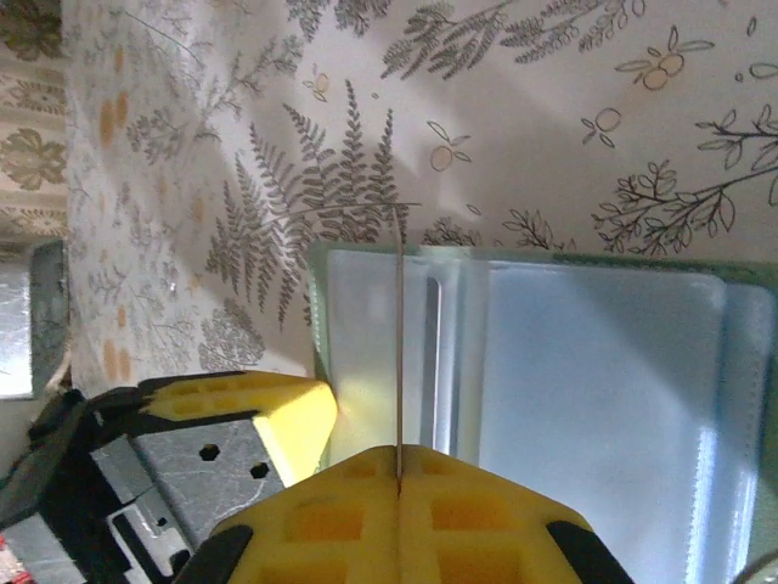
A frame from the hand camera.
| the credit cards at (400, 316) offset left or right | right by 0.2cm |
| distance from camera to the credit cards at (400, 316) | 16.2cm |
